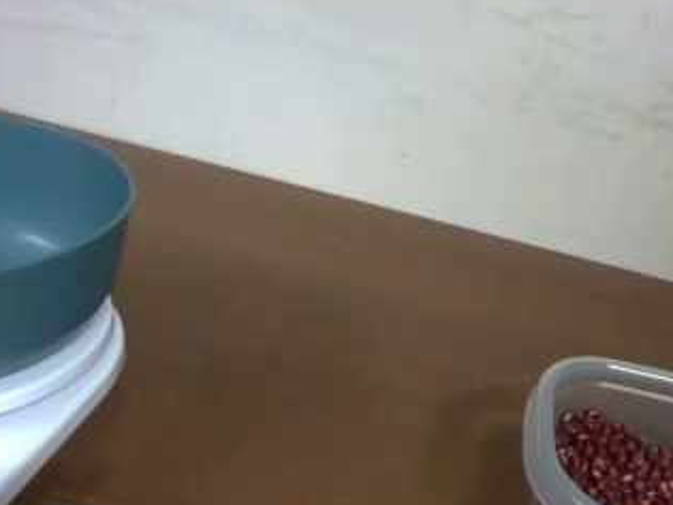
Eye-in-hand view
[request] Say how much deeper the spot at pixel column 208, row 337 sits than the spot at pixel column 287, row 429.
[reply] About 6 cm further away.
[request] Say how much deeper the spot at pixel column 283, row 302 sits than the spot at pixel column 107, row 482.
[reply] About 15 cm further away.
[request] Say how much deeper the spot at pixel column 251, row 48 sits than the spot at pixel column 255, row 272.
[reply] About 11 cm further away.
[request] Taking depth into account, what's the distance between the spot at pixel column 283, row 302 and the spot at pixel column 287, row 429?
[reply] Looks like 12 cm.
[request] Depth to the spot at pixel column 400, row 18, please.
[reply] 57 cm from the camera.
